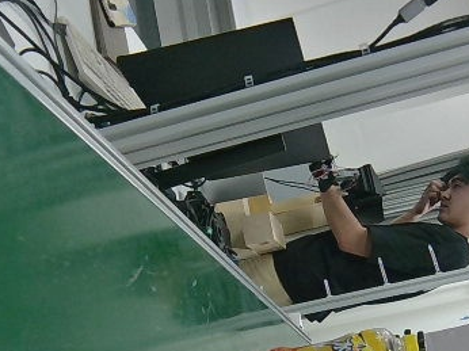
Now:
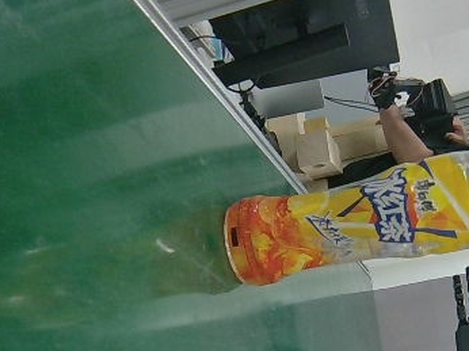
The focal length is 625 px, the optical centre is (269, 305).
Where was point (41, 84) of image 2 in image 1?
[85, 267]
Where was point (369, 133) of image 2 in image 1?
[310, 211]
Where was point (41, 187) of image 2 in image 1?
[88, 334]
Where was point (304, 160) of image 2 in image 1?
[250, 238]
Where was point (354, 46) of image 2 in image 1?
[291, 148]
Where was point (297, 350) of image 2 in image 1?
out of view
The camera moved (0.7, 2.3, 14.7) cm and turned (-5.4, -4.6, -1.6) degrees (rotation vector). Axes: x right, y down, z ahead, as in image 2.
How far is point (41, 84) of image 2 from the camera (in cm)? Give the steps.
Same point in image 1: (85, 267)
Lens distortion: small
Corrected for the turn = (85, 267) rotated by (5.4, 4.6, 1.6) degrees = (139, 204)
Parallax in y = 204 - 84 = 120 px
Pixels from centre = 204 - 305 = -101 px
Depth = (focal length * move down - pixels from centre * move ahead) / parallax = (625 * 2.3 - (-101) * 14.7) / 120 = (1437.5 - (-1484.7)) / 120 = 2922.2 / 120 = 24.4 cm
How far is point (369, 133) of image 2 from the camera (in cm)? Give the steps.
Same point in image 1: (310, 211)
Lens distortion: small
Corrected for the turn = (310, 211) rotated by (5.4, 4.6, 1.6) degrees = (366, 151)
Parallax in y = 151 - 133 = 18 px
Pixels from centre = 151 - 305 = -154 px
Depth = (focal length * move down - pixels from centre * move ahead) / parallax = (625 * 2.3 - (-154) * 14.7) / 18 = (1437.5 - (-2263.8)) / 18 = 3701.3 / 18 = 205.6 cm
